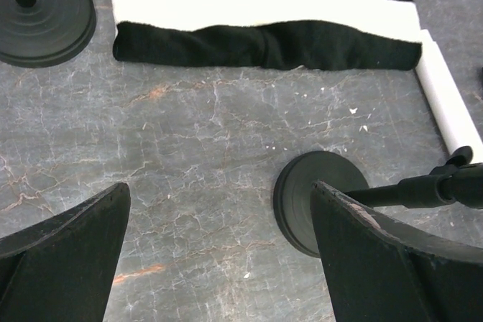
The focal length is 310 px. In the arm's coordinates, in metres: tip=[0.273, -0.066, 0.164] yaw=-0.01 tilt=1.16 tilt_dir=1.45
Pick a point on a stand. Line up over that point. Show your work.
Stand: pixel (28, 16)
Going straight down, the gripper lands at: (180, 211)
Gap right in the picture ≈ -0.146 m
Gap up in the picture ≈ 0.169 m
Picture right, in the arm's axes = (cos(yaw), sin(yaw)) = (cos(-0.01), sin(-0.01)) = (1.000, -0.010)
Picture up, in the arm's axes = (-sin(yaw), cos(yaw)) = (0.010, 1.000)
Move = gap right × picture right + gap up × picture up = -0.146 × (1.000, -0.010) + 0.169 × (0.010, 1.000) = (-0.144, 0.170) m
Goal = tip + move = (0.273, -0.066) + (-0.144, 0.170) = (0.129, 0.104) m
Distance to move = √((-0.144)² + 0.170²) = 0.223 m
Already lined up (within 0.02 m)? 0.223 ≥ 0.02, so no
